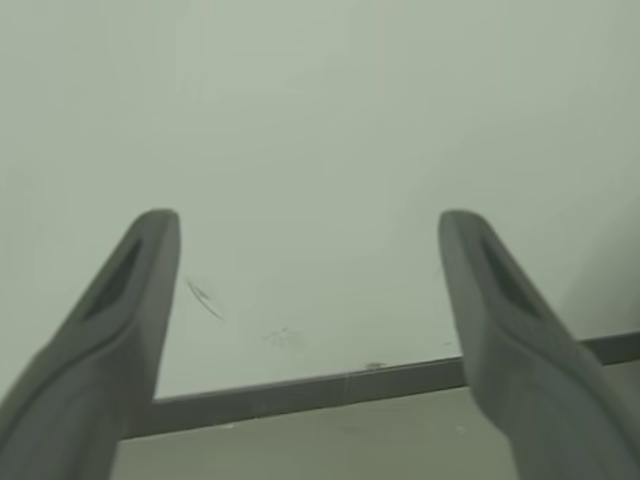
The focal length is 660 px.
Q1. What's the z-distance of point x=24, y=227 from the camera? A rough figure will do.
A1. ~57 cm

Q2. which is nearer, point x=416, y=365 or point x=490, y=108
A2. point x=490, y=108

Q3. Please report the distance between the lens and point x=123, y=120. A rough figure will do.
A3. ~53 cm

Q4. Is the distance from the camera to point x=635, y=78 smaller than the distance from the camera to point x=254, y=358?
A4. yes

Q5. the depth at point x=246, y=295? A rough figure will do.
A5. ~66 cm

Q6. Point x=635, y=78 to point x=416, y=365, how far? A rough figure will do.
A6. ~38 cm

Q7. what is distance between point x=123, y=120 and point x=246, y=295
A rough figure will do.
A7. ~22 cm

